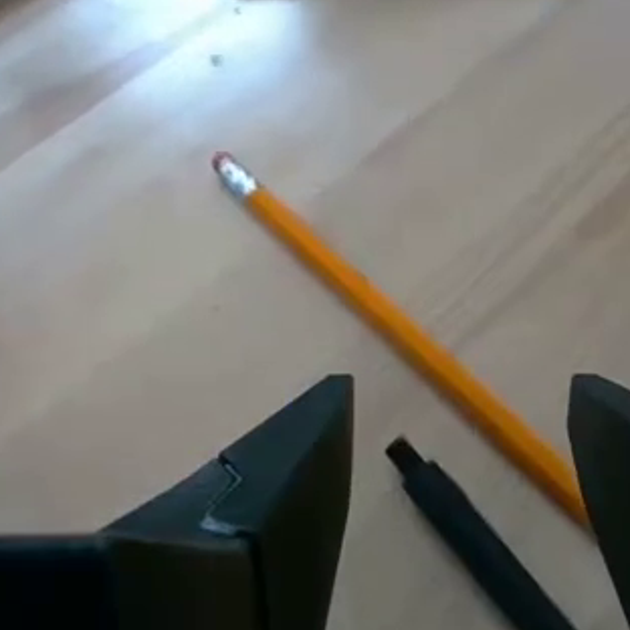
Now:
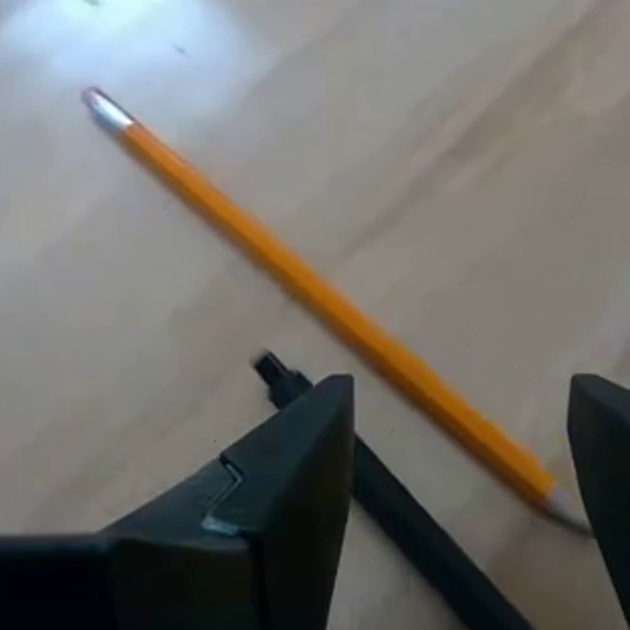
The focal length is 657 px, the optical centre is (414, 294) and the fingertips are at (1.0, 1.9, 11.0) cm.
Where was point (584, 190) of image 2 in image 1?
out of view
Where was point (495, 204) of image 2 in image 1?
[629, 284]
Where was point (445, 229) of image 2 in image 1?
[576, 307]
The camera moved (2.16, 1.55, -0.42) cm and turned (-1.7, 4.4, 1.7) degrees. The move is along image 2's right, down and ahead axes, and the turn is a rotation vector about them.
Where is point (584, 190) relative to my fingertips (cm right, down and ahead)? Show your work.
In image 1: out of view, so can't triangulate
Depth ≈ 18.4 cm
Right of the camera = (x − centre x) × depth ÷ focal length = (584 − 414) × 18.4 ÷ 657 = 4.8 cm
Down from the camera = (y − centre y) × depth ÷ focal length = (190 − 294) × 18.4 ÷ 657 = -2.9 cm
Offset = (right, down, depth) − fingertips = (4.8, -2.9, 18.4) − (1.0, 1.9, 11.0) = (3.8, -4.8, 7.4) cm
If I closed now, would that point be between the fingertips? no
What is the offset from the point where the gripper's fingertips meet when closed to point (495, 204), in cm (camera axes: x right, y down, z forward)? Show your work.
In image 1: (629, 284)
Lens distortion: small
With the camera's turn undone = (629, 284) rotated by (1.7, -4.4, -1.7) degrees = (574, 259)
Parallax in x = 574 − 495 = 79 px
Pixels from centre = 574 − 414 = 160 px
Depth = (focal length × move right − pixels from centre × move ahead) ÷ parallax = (657 × 2.16 − 160 × (-0.42)) ÷ 79 = (1419.12 − (-67.2)) ÷ 79 = 1486.32 ÷ 79 = 18.8 cm
Right of the camera = (x − centre x) × depth ÷ focal length = (495 − 414) × 18.8 ÷ 657 = 2.3 cm
Down from the camera = (y − centre y) × depth ÷ focal length = (204 − 294) × 18.8 ÷ 657 = -2.6 cm
Offset = (right, down, depth) − fingertips = (2.3, -2.6, 18.8) − (1.0, 1.9, 11.0) = (1.3, -4.5, 7.8) cm
If I closed now, would that point be between the fingertips? no
